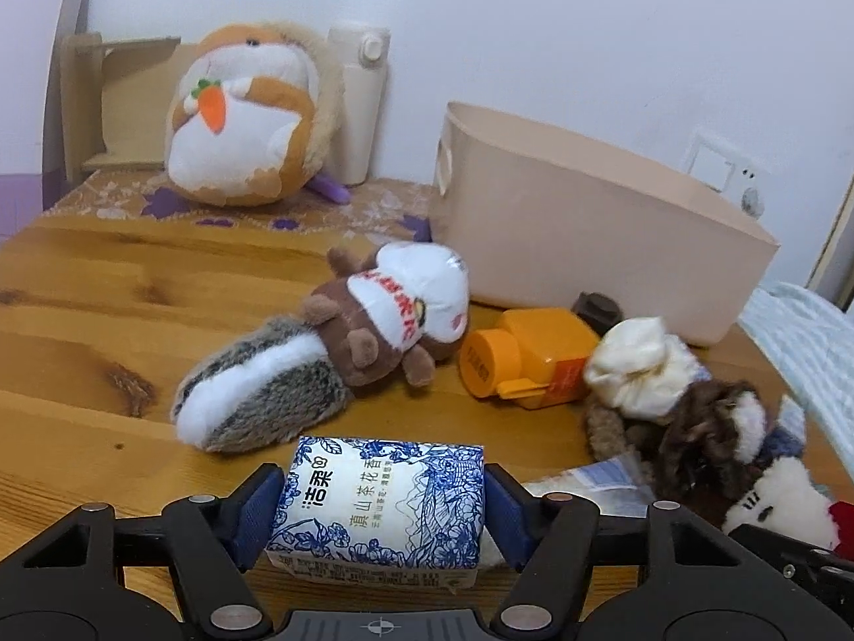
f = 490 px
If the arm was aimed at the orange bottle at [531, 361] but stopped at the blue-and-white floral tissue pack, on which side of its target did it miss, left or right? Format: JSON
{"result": "left"}
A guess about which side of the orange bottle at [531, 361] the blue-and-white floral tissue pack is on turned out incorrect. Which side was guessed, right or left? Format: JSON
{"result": "right"}
